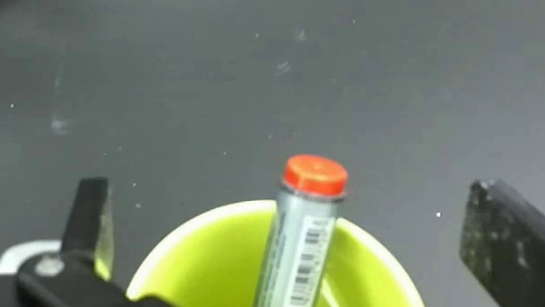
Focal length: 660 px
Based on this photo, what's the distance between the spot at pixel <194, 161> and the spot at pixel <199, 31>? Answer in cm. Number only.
9.3
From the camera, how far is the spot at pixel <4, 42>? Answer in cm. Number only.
38.5
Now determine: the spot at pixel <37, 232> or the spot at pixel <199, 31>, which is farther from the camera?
spot at pixel <199, 31>
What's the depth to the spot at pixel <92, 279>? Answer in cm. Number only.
10.9
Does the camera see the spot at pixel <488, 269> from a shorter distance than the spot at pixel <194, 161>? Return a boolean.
true
